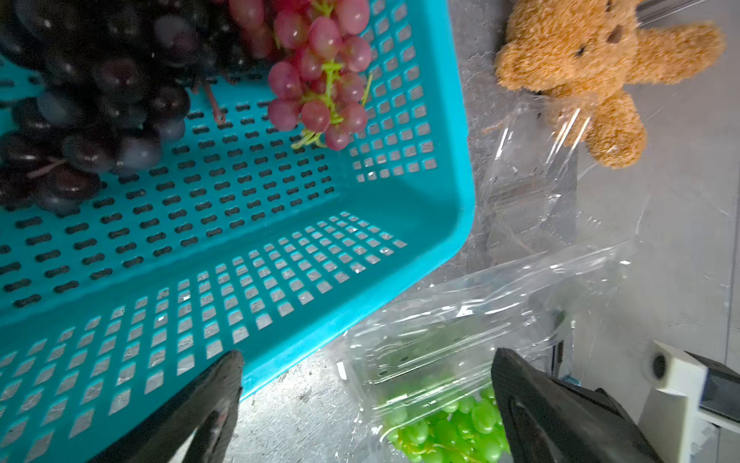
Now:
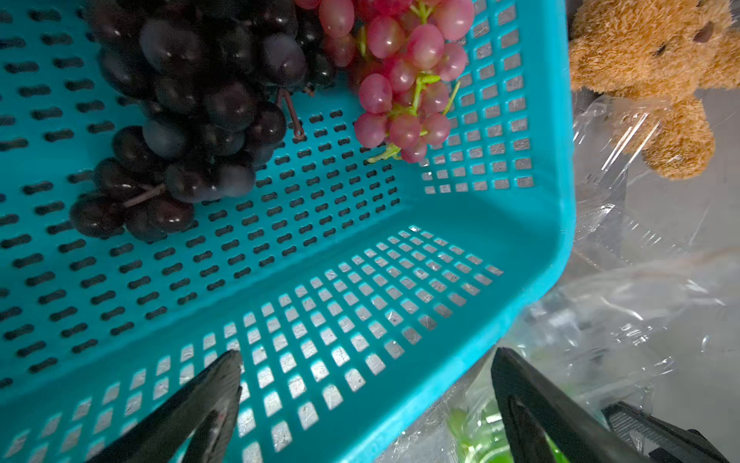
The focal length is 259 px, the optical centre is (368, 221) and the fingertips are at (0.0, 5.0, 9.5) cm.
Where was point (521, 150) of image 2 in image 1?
[424, 135]
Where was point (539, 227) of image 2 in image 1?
[442, 204]
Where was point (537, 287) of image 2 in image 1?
[434, 255]
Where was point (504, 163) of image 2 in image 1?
[413, 147]
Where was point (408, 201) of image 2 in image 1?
[342, 189]
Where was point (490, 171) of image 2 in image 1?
[404, 156]
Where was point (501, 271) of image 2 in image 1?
[405, 244]
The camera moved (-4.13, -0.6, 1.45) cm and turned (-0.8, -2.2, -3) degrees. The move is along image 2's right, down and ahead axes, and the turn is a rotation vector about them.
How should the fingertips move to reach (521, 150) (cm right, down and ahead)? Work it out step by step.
Same point in image 1: (424, 135)
Lens distortion: small
Without the rotation = (424, 135) rotated by (0.8, 2.2, 3) degrees = (439, 133)
Disparity in x = 439 − 521 = -82 px
Pixels from centre = 439 − 368 = 71 px
Depth = (focal length × move right − pixels from centre × move ahead) / disparity = (259 × (-4.13) − 71 × 1.45) / (-82) = (-1069.67 − 102.95) / (-82) = -1172.62 / (-82) = 14.3 cm
Right of the camera ≈ 8.4 cm
Down from the camera ≈ -3.7 cm
From the fingertips = (right, down, depth) − fingertips = (8.4, -3.7, 14.3) − (0.0, 5.0, 9.5) = (8.4, -8.7, 4.8) cm
Is that point where the fingertips would close? no
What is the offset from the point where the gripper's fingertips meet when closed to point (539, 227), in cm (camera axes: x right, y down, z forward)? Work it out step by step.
Same point in image 1: (442, 204)
Lens distortion: small
Without the rotation = (442, 204) rotated by (0.8, 2.2, 3) degrees = (454, 204)
Disparity in x = 454 − 539 = -85 px
Pixels from centre = 454 − 368 = 86 px
Depth = (focal length × move right − pixels from centre × move ahead) / disparity = (259 × (-4.13) − 86 × 1.45) / (-85) = (-1069.67 − 124.7) / (-85) = -1194.37 / (-85) = 14.1 cm
Right of the camera = (x − centre x) × depth / focal length = (539 − 368) × 14.1 / 259 = 9.3 cm
Down from the camera = (y − centre y) × depth / focal length = (227 − 221) × 14.1 / 259 = 0.3 cm
From the fingertips = (right, down, depth) − fingertips = (9.3, 0.3, 14.1) − (0.0, 5.0, 9.5) = (9.3, -4.7, 4.6) cm
Is that point where the fingertips would close? no
